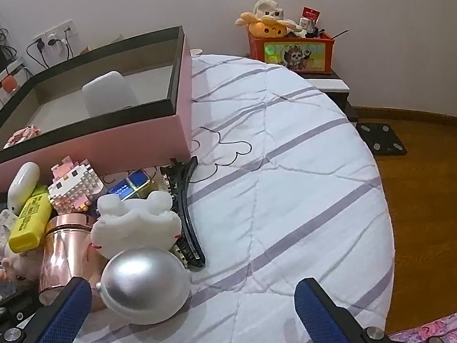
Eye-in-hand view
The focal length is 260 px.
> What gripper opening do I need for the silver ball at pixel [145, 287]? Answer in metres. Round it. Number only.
0.05
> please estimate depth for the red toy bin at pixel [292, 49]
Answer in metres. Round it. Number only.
0.78
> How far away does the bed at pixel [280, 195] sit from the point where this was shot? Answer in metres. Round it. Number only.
0.17
